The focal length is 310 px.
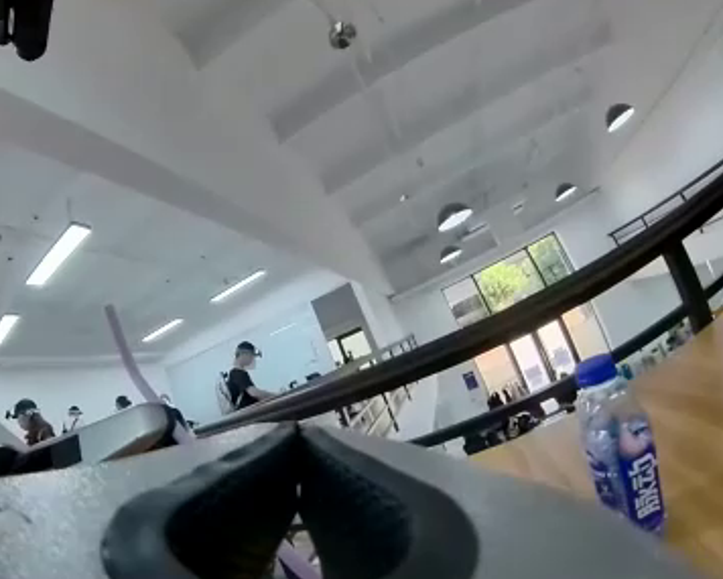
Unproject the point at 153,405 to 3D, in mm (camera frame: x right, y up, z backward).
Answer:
(-120, -71, -149)

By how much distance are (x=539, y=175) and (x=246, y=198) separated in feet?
23.105

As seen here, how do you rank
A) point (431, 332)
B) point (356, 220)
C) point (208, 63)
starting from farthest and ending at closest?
1. point (431, 332)
2. point (356, 220)
3. point (208, 63)

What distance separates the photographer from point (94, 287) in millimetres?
3782

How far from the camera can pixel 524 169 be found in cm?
626.9

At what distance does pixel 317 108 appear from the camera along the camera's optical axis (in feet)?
10.553

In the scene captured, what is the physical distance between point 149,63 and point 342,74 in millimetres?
2214

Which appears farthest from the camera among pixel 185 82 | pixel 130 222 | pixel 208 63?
pixel 130 222

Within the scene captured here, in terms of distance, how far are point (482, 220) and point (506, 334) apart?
21.877 ft

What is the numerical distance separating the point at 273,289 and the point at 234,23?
4.815m

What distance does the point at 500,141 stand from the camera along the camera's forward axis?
17.110 feet

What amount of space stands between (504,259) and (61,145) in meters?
7.863

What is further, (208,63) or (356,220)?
(356,220)

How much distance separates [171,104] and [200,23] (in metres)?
1.029

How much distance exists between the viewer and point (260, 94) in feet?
9.098

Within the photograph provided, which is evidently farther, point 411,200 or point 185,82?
point 411,200

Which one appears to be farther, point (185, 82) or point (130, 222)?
point (130, 222)

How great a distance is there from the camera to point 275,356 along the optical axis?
5783 millimetres

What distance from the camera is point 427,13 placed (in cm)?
263.6

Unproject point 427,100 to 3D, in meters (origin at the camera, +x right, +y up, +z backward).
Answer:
(0.979, 2.520, -3.818)

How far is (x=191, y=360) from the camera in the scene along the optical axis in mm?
5959

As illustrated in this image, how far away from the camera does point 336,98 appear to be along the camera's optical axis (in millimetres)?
3194

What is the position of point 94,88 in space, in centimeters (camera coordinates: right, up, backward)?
(-115.1, 92.0, -88.4)
